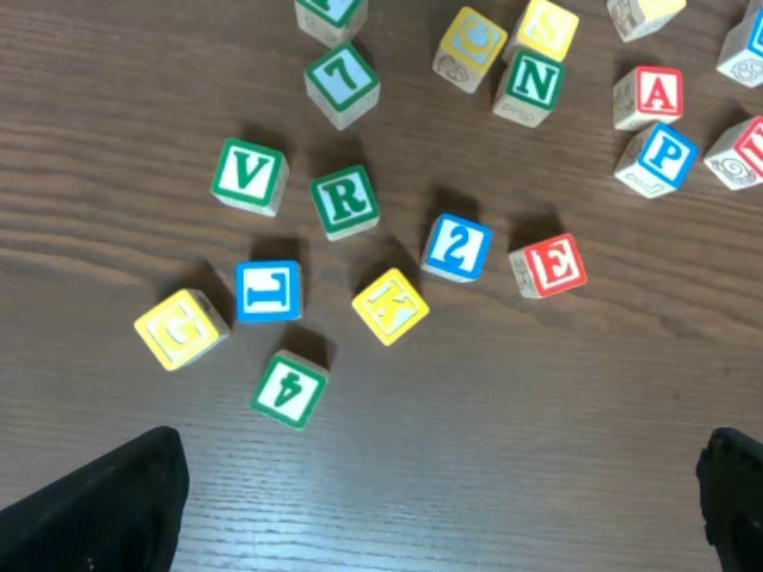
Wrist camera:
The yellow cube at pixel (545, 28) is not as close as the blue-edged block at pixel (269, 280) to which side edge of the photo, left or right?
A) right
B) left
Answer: B
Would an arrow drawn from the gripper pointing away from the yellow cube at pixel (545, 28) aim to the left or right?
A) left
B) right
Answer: A
